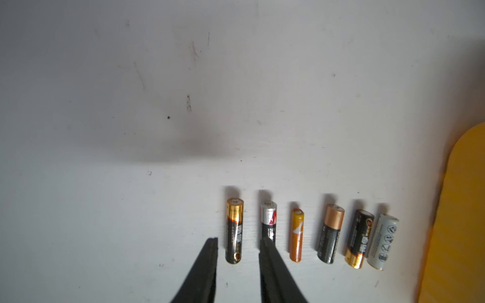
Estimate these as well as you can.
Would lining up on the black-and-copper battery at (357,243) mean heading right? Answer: yes
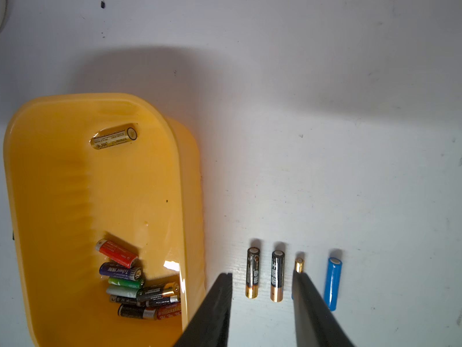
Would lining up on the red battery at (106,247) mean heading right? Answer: no
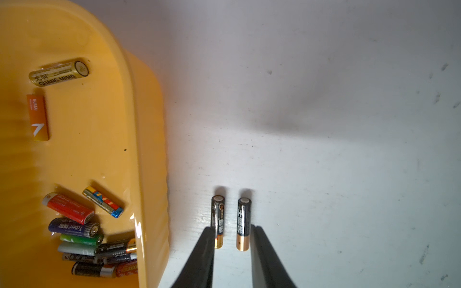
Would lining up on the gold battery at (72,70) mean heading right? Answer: no
